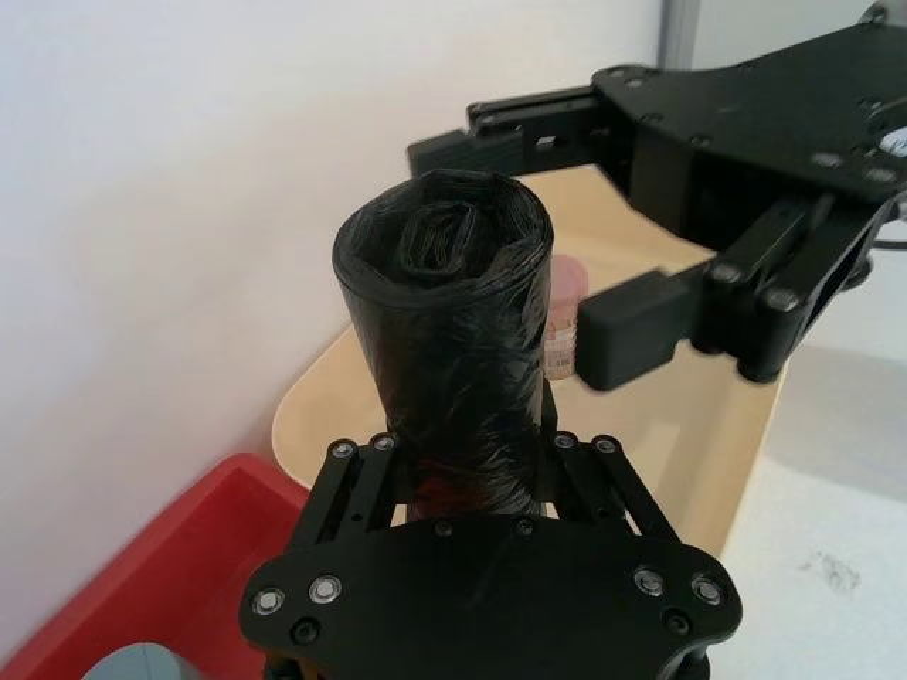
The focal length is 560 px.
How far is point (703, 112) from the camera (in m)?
0.134
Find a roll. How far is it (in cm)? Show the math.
Pixel: (454, 356)
Edge pixels: (362, 344), (543, 344)
Apparent span = 543 − 362 = 181 px
Physical span ≈ 4.0 cm
Depth = focal length × physical span ÷ apparent span = 560 × 4.0 ÷ 181 = 12.4 cm
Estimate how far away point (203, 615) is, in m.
0.311
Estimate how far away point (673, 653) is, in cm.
9.2
